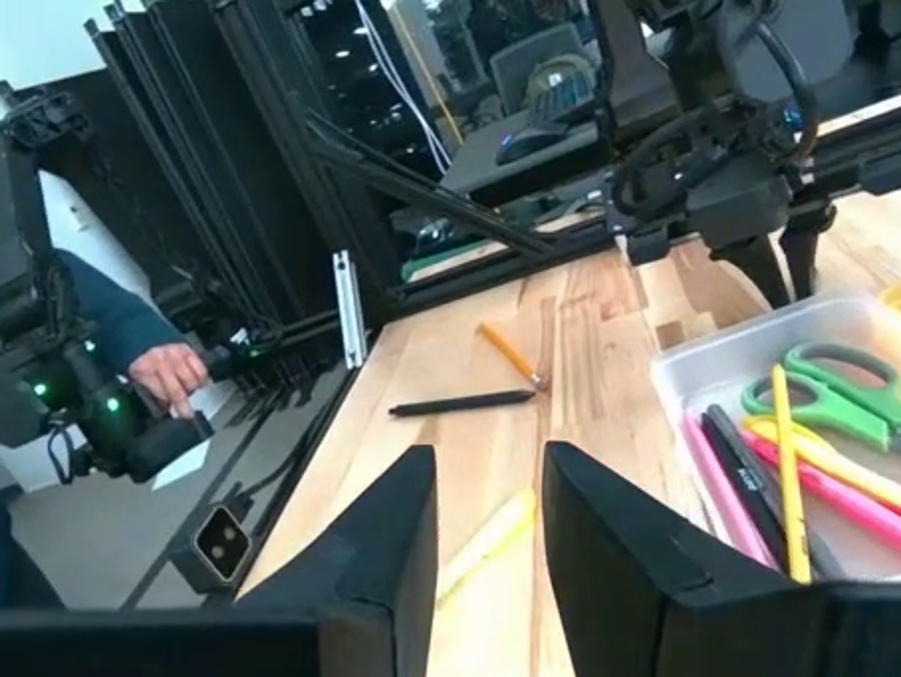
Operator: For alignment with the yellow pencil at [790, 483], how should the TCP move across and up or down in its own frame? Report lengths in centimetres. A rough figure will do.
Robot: right: 16 centimetres; down: 11 centimetres
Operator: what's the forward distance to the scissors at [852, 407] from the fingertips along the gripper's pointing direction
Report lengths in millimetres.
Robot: ~212 millimetres
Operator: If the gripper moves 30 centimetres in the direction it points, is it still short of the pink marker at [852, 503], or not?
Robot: nope
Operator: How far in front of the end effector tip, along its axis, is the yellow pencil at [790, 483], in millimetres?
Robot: ~171 millimetres
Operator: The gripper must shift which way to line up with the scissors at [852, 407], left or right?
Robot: right
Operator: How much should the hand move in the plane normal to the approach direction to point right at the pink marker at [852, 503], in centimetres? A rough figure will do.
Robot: right: 18 centimetres; down: 11 centimetres
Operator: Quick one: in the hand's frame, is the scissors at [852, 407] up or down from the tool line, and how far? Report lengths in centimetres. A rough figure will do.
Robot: down: 9 centimetres
